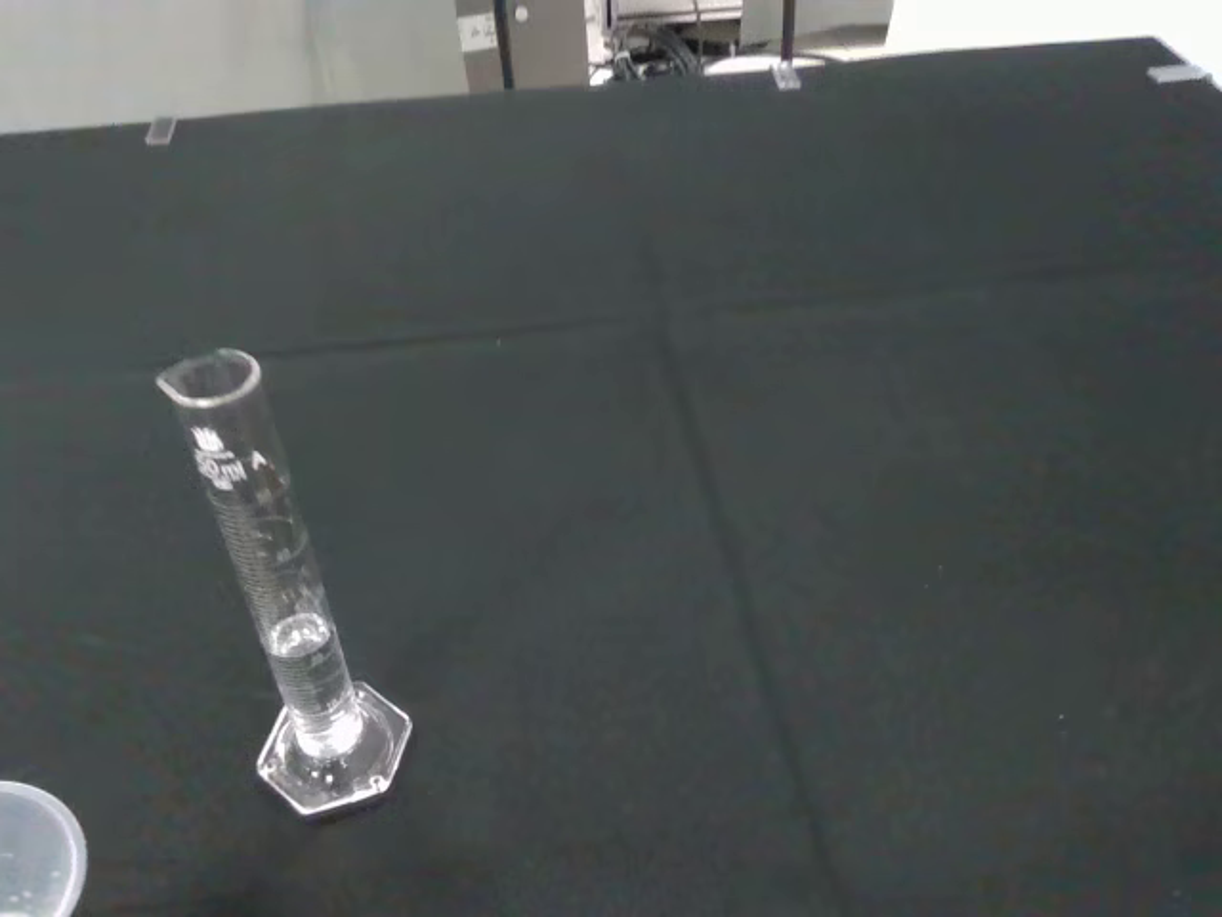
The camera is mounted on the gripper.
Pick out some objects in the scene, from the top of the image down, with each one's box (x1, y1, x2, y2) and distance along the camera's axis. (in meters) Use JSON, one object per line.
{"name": "clear glass graduated cylinder", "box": [158, 350, 363, 760], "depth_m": 0.347}
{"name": "translucent plastic container", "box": [0, 781, 86, 917], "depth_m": 0.323}

